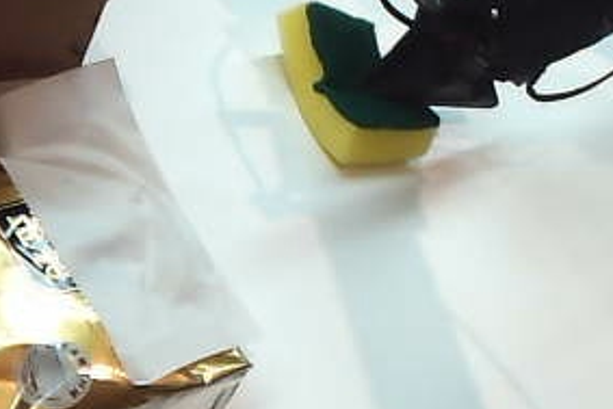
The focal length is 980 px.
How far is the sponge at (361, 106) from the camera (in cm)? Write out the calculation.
Actual span ≈ 10.6 cm
Endpoints: (292, 9), (400, 161)
Span in the image = √((400 − 292)² + (161 − 9)²) = 186 px
Distance from the camera = focal length × actual span ÷ span in the image = 980 × 10.6 ÷ 186 = 55.8 cm
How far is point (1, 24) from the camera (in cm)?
34.6
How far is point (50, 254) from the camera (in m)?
0.342
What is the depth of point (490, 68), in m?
0.562
